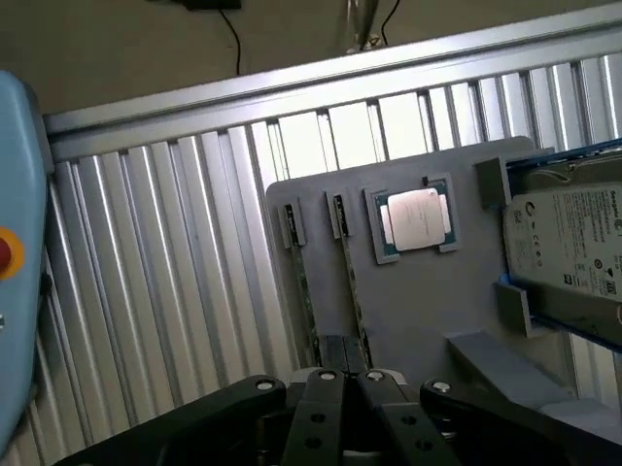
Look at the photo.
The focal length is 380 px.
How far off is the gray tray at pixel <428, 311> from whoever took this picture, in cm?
29.6 cm

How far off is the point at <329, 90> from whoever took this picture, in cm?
29.7 cm

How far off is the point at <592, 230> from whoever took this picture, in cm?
19.7 cm

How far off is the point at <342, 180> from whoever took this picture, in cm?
29.2 cm

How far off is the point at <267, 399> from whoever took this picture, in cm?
9.8 cm

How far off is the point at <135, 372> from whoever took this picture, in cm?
31.0 cm

